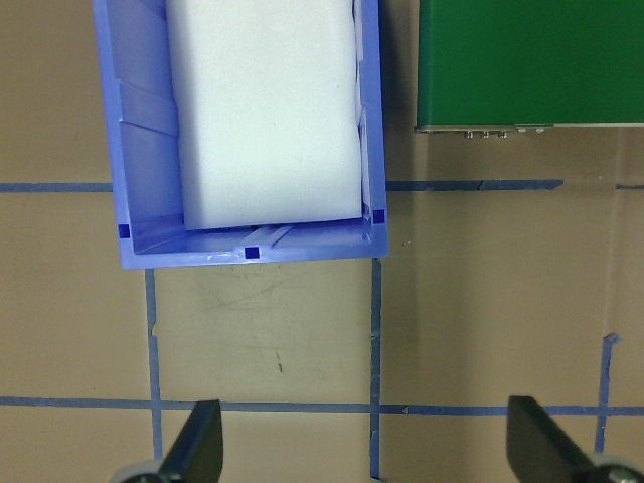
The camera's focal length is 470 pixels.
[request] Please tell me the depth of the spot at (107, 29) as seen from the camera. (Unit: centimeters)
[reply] About 33.2 centimeters
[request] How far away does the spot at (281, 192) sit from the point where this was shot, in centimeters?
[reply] About 43.5 centimeters
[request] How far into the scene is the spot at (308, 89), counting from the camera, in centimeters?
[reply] About 42.4 centimeters
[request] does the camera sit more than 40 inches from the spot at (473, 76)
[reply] No
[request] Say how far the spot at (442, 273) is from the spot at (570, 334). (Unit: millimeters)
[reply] About 145 millimeters
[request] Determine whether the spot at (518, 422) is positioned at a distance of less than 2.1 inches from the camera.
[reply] No
